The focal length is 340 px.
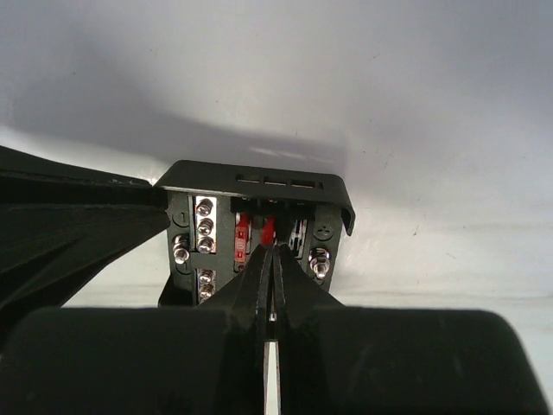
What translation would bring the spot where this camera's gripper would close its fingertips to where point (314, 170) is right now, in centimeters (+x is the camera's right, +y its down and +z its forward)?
(2.3, -3.7, 1.8)

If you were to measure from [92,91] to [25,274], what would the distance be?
89 mm

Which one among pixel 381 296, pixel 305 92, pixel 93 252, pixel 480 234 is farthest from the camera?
pixel 381 296

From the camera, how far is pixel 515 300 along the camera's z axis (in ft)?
0.65

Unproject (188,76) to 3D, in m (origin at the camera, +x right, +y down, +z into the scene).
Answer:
(-0.040, -0.059, 0.149)

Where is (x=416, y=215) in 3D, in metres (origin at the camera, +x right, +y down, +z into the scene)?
(0.071, 0.003, 0.176)

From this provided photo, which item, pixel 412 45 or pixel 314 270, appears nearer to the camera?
pixel 412 45

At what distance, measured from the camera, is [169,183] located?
0.14 m

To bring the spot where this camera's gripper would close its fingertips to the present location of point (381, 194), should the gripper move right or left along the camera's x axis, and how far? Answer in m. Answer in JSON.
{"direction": "right", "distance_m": 0.057}

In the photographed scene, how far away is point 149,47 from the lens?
144mm

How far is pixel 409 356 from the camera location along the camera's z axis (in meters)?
0.03

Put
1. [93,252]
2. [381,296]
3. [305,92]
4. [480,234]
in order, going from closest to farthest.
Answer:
[93,252] → [305,92] → [480,234] → [381,296]

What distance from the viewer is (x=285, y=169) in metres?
0.17

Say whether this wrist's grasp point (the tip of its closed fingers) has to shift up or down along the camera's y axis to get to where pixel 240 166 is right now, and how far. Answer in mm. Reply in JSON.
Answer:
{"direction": "up", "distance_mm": 39}

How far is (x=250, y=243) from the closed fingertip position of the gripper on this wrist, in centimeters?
1.3

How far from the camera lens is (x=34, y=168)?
110 mm

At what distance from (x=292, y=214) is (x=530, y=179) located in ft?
0.39

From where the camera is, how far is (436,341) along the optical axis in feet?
0.10

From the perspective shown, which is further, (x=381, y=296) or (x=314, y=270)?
(x=381, y=296)

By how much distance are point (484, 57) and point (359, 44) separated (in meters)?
0.05

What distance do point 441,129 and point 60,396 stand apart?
0.541 ft

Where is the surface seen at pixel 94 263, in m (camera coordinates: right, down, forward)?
(-0.071, 0.021, 0.129)

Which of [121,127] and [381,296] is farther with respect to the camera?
[381,296]

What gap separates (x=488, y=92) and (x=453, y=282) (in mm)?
106

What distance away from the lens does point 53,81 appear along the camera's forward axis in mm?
153

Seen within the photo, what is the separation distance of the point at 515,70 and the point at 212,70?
0.13 meters

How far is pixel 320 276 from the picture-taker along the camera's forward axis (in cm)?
16.8
